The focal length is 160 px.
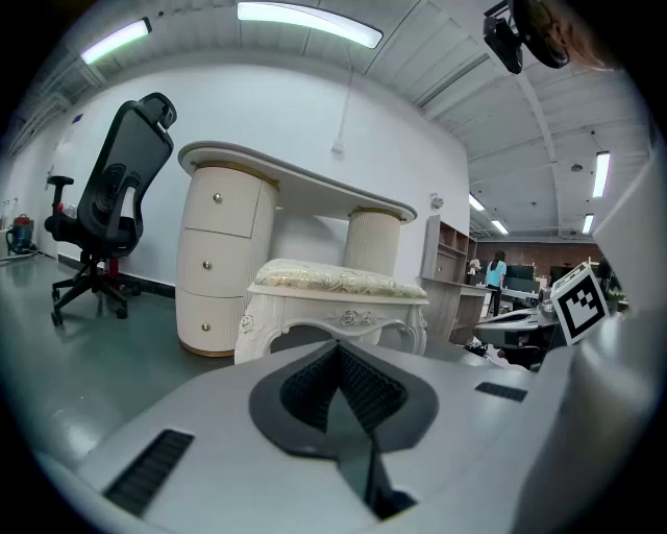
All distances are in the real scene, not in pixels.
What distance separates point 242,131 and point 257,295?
4.081ft

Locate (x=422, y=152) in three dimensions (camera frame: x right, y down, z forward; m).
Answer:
(0.904, -1.159, 1.289)

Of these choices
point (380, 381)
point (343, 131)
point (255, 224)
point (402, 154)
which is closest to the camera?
point (380, 381)

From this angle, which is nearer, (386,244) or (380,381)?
(380,381)

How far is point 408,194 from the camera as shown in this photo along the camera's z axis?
1259mm

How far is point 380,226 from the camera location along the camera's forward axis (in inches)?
28.13

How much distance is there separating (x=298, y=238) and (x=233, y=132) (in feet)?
2.931

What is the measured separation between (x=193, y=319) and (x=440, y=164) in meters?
2.357

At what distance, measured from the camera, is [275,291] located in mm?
208

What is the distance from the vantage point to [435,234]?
1322 mm

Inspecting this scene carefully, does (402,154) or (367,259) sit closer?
(367,259)

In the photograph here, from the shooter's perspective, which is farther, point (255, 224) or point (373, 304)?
point (255, 224)

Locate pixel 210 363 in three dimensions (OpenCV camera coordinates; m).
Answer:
(-0.451, 0.356, 0.427)

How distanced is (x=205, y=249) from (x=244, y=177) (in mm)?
274

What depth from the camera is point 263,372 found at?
0.221 feet

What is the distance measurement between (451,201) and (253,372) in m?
2.127

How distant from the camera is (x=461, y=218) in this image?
5.148 ft

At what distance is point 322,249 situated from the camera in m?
0.989

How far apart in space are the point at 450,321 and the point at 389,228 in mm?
1050

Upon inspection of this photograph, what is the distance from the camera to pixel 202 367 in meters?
0.396

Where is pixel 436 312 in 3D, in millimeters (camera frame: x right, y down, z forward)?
(916, 424, 1246)

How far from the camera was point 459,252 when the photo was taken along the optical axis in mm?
1483

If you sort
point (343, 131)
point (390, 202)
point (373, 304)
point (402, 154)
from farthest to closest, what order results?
point (402, 154)
point (343, 131)
point (390, 202)
point (373, 304)
